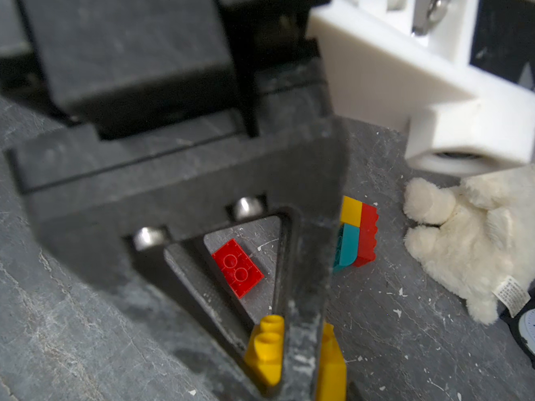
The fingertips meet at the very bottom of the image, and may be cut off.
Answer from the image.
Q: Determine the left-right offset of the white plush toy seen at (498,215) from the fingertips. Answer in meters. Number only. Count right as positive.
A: 0.193
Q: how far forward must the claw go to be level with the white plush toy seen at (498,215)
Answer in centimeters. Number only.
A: 18.3
